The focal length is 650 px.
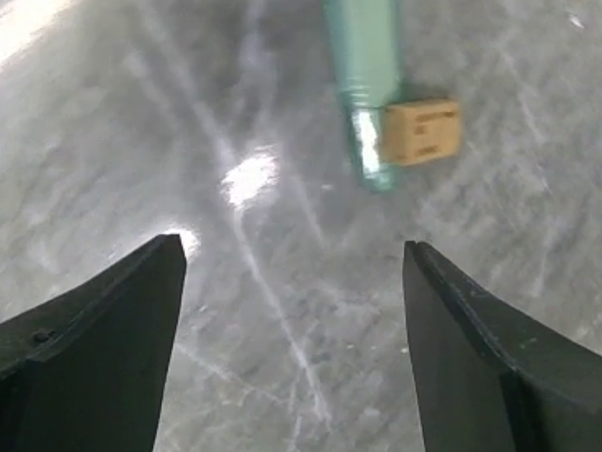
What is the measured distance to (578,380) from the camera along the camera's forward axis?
0.072m

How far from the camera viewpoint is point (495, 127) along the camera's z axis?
0.272 m

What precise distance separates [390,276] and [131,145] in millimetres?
123

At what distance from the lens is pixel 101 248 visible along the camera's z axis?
0.834 feet

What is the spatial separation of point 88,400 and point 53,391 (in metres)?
0.012

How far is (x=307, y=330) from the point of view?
287 millimetres

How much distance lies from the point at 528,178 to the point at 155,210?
162 millimetres

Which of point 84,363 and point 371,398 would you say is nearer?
point 84,363

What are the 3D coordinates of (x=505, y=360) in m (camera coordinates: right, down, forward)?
(0.025, 0.017, 0.081)

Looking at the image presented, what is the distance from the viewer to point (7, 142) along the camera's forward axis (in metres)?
0.233

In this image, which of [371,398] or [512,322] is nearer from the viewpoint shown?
[512,322]

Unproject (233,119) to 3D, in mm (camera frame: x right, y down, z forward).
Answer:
(-26, -41, 248)

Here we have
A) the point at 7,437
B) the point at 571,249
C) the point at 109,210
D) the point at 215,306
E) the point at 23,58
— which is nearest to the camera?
the point at 7,437

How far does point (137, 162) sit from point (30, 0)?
0.222 feet

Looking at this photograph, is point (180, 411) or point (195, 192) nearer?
point (195, 192)

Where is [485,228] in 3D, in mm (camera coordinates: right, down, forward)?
(83, 1, 289)

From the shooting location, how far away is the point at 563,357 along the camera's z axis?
82 mm

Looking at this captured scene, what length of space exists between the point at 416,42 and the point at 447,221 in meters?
0.080

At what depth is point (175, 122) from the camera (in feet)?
0.798

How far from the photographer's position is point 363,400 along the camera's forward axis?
1.006ft

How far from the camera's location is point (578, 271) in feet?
1.011

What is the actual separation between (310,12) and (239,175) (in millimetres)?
69

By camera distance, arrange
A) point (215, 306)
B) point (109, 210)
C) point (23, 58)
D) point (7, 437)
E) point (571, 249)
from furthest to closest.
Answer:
point (571, 249), point (215, 306), point (109, 210), point (23, 58), point (7, 437)
